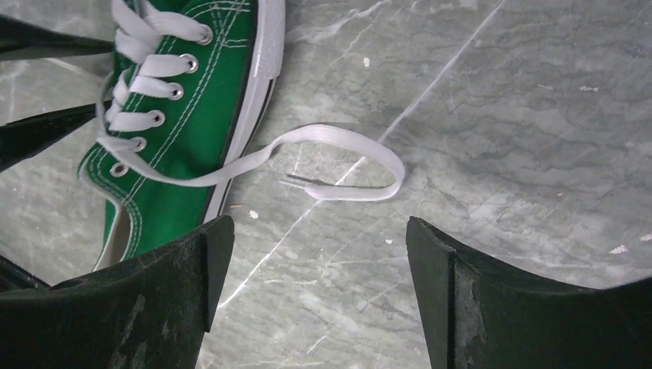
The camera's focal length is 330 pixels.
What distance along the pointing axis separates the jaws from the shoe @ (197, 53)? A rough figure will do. 0.07 meters
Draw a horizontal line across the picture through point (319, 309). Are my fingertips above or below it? above
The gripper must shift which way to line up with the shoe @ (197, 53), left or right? left
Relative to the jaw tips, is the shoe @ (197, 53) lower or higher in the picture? higher
